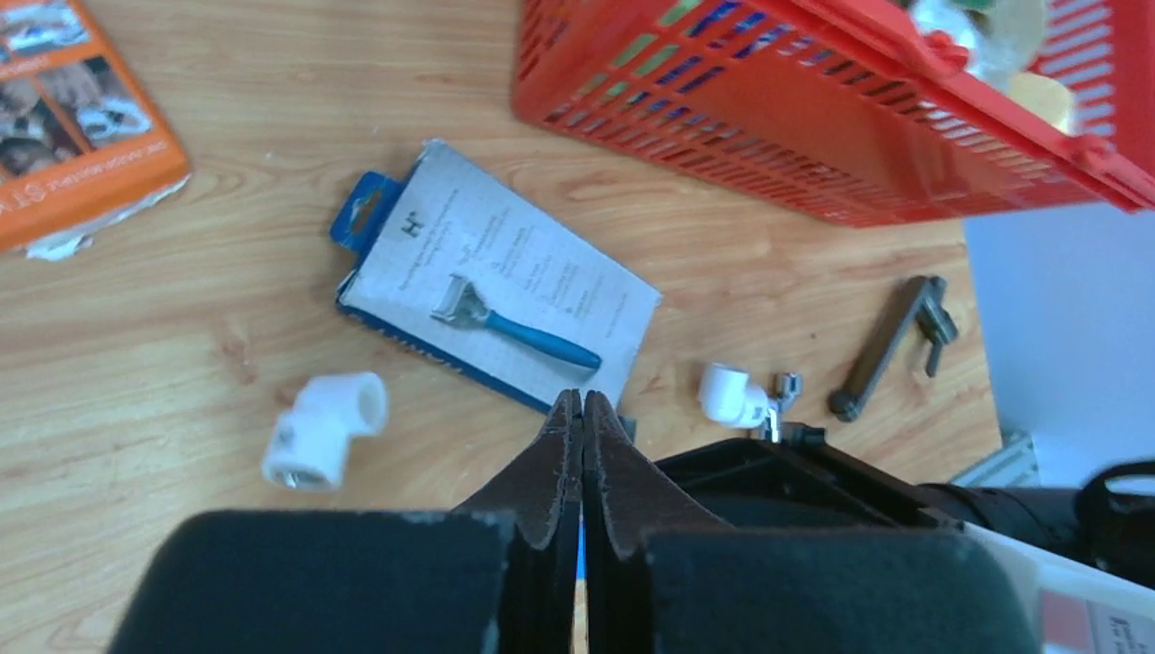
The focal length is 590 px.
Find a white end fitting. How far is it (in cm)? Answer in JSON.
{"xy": [736, 401], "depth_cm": 45.3}
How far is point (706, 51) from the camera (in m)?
0.289
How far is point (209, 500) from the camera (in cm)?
31.1
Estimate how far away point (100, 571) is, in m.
0.286
